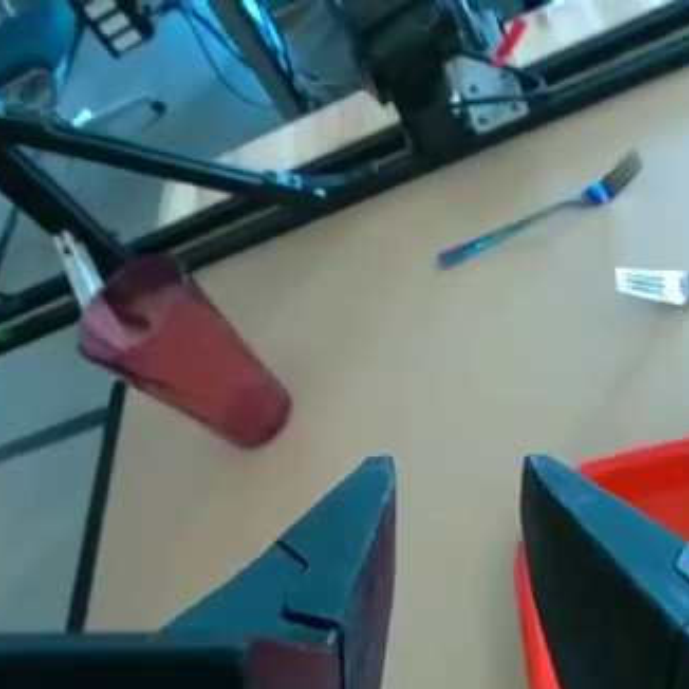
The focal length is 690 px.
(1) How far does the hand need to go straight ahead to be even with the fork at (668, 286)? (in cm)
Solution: 37.5 centimetres.
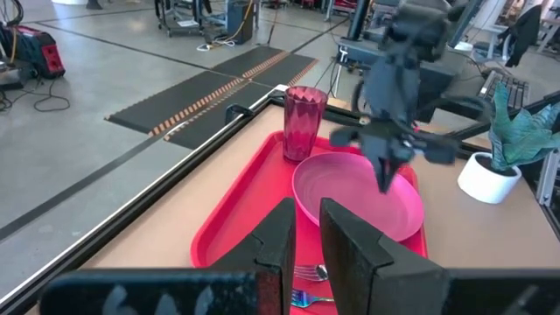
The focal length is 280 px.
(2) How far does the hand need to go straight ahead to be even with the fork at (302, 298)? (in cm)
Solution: 20.9 centimetres.
